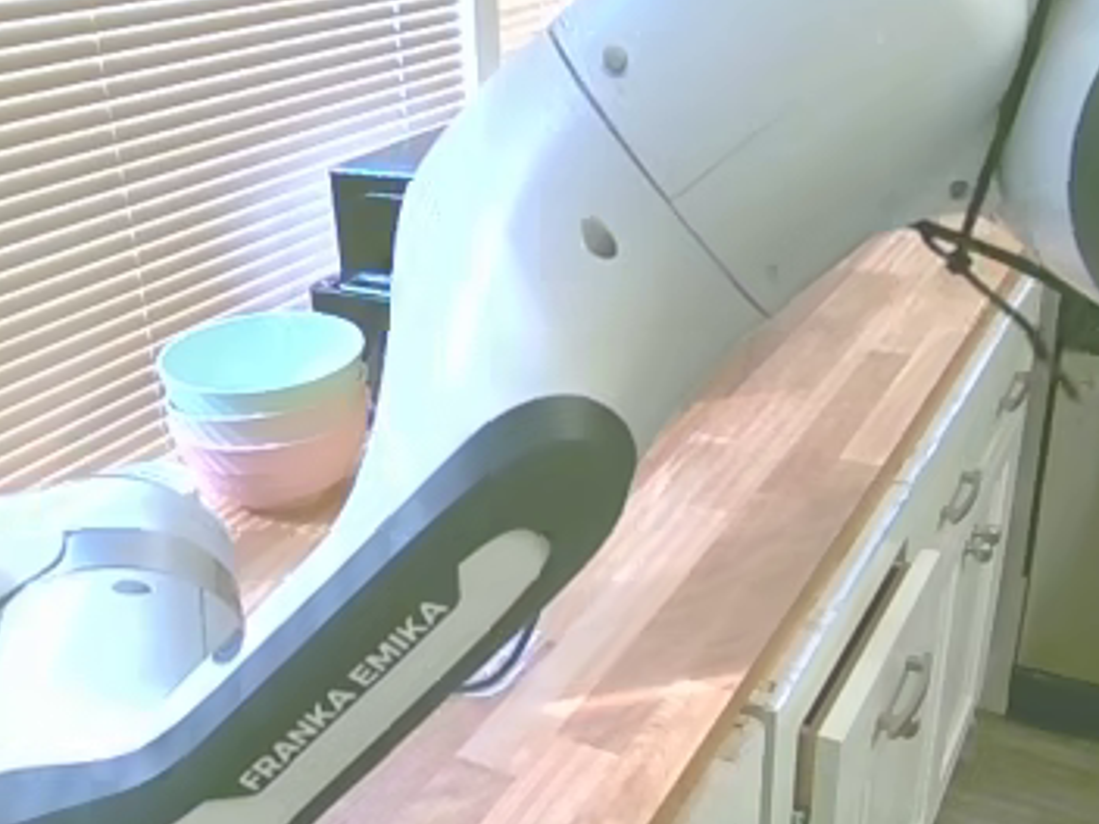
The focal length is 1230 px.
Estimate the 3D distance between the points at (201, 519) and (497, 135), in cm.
19.6
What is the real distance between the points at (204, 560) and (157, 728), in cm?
9.9
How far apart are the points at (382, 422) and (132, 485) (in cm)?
14.9
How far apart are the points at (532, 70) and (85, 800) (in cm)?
23.9
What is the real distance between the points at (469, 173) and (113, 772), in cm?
19.7
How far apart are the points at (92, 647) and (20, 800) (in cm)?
5.5
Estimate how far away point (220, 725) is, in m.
0.340
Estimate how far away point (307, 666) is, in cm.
33.5
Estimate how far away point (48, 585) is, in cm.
41.2
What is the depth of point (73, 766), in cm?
35.9
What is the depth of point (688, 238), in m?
0.325
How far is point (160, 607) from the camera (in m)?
0.413
